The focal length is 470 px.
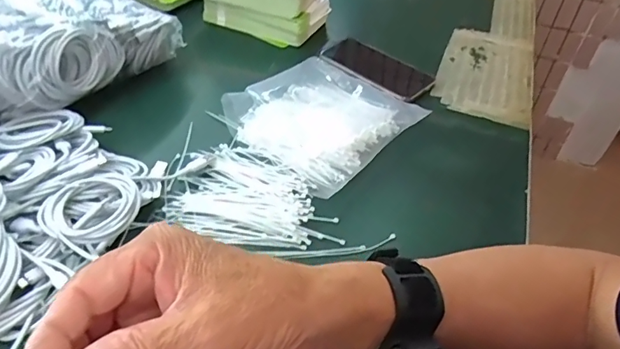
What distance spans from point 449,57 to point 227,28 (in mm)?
335

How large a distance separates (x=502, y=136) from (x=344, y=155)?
0.206 meters

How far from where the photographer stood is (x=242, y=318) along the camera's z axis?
21.3cm

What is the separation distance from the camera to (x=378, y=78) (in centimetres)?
66.2

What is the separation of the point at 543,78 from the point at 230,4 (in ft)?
3.627

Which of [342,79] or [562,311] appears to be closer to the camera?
[562,311]

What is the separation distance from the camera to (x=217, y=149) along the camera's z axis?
1.737ft

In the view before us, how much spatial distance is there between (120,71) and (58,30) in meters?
0.117

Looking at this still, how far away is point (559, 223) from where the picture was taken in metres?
1.661

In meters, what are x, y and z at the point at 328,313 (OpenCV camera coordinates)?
(0.009, 0.072, 0.245)

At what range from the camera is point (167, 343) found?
20.0 cm

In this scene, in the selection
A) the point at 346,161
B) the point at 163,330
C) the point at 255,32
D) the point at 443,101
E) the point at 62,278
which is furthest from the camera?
the point at 255,32

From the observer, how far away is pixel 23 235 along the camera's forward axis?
0.414 meters

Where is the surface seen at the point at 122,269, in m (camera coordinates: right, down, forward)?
(-0.085, 0.043, 0.216)

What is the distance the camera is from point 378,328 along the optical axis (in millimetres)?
268

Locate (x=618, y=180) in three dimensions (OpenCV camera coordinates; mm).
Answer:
(981, 19, 1507)

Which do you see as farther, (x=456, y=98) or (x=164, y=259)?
(x=456, y=98)

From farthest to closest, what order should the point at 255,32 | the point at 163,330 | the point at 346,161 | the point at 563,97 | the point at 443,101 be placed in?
the point at 563,97 → the point at 255,32 → the point at 443,101 → the point at 346,161 → the point at 163,330

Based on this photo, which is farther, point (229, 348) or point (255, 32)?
point (255, 32)

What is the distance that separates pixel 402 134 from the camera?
567mm

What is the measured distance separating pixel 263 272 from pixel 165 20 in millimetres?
463

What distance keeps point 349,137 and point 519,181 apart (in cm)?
19.4

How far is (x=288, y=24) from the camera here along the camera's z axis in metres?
0.676
